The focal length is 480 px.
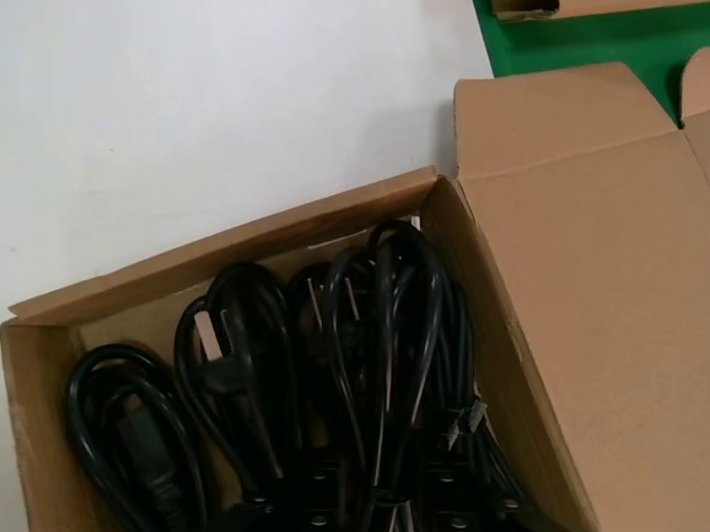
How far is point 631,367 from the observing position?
0.708 ft

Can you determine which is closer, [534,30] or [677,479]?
[677,479]

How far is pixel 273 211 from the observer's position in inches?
9.52

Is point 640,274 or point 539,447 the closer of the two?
point 539,447

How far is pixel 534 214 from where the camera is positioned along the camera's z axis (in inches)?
8.60

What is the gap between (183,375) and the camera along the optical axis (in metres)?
0.204

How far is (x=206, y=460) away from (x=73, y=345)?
8.1 cm

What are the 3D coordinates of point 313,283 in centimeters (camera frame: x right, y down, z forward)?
(-1.8, 0.7, 21.0)

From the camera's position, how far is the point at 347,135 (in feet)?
0.827

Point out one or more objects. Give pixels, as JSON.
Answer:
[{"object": "cords", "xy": [324, 336]}]

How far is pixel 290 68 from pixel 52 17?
123mm

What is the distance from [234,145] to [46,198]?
0.306 feet

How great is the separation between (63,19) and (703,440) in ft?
1.220

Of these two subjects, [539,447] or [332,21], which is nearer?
[539,447]

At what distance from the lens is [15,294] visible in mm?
221

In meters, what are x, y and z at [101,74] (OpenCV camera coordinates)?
(-0.129, -0.097, 0.241)

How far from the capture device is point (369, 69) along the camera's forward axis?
259 mm

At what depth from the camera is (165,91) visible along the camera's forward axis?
0.244m
